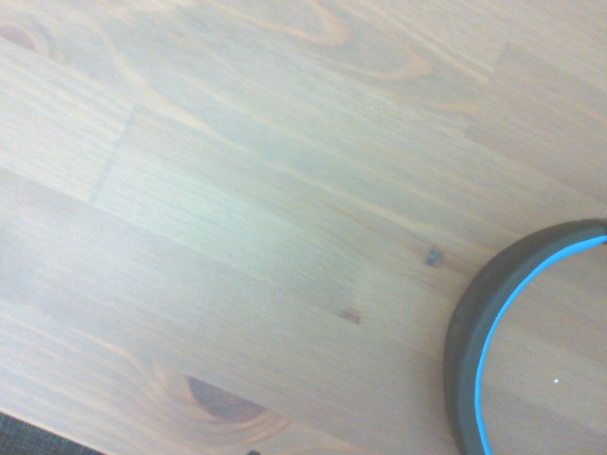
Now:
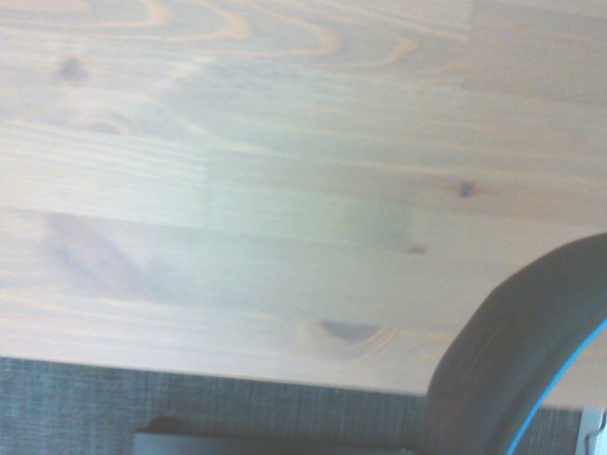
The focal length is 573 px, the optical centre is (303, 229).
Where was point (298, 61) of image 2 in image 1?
[289, 40]
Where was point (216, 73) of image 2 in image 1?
[187, 20]
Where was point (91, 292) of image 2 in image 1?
out of view
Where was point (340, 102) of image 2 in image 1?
[324, 105]
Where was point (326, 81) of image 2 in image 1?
[316, 75]
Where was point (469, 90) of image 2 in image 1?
[474, 140]
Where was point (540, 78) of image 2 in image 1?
[553, 152]
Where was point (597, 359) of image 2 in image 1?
out of view
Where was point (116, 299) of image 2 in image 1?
out of view
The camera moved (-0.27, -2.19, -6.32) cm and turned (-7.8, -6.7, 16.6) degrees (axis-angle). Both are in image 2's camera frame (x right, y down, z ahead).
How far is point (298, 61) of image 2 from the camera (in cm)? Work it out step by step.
Match in image 1: (289, 40)
Lens distortion: small
Corrected for the turn = (289, 40) rotated by (7.8, 6.7, -16.6) degrees = (288, -47)
Parallax in y = -47 - 61 = -108 px
Pixels from centre = -47 - 229 = -276 px
Depth = (focal length × move down - pixels from centre × move ahead) / parallax = (573 × (-2.19) - (-276) × (-6.32)) / (-108) = (-1254.87 - 1744.32) / (-108) = -2999.19 / (-108) = 27.8 cm
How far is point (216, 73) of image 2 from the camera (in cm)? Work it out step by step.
Match in image 1: (187, 20)
Lens distortion: small
Corrected for the turn = (187, 20) rotated by (7.8, 6.7, -16.6) degrees = (182, -32)
Parallax in y = -32 - 73 = -105 px
Pixels from centre = -32 - 229 = -261 px
Depth = (focal length × move down - pixels from centre × move ahead) / parallax = (573 × (-2.19) - (-261) × (-6.32)) / (-105) = (-1254.87 - 1649.52) / (-105) = -2904.39 / (-105) = 27.7 cm
